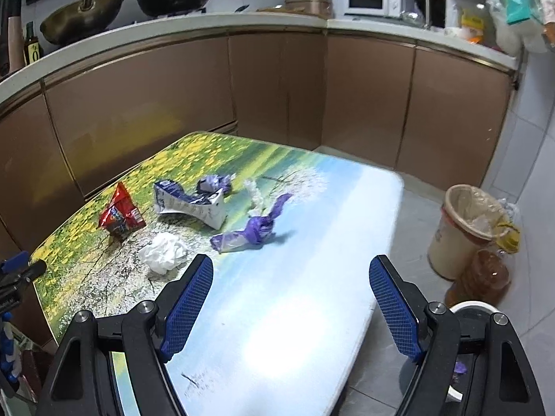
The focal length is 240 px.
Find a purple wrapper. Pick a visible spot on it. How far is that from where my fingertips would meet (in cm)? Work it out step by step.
Where the fingertips would meet: at (293, 260), depth ~ 12.9 cm
Purple wrapper: at (258, 228), depth ~ 32.0 cm
Forward = object depth - fingertip depth = 32.0 - 12.9 = 19.1 cm
Right of the fingertips ~ -4.4 cm
Down from the fingertips ~ 1.0 cm
Total distance = sqrt(forward**2 + right**2 + down**2) = sqrt(19.1**2 + (-4.4)**2 + 1.0**2) = 19.6 cm
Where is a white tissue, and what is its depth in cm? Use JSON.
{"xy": [164, 253], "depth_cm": 27.9}
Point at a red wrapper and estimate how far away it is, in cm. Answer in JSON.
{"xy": [121, 218], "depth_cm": 31.7}
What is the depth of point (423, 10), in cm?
98.9
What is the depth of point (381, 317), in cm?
65.6
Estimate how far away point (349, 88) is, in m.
1.102
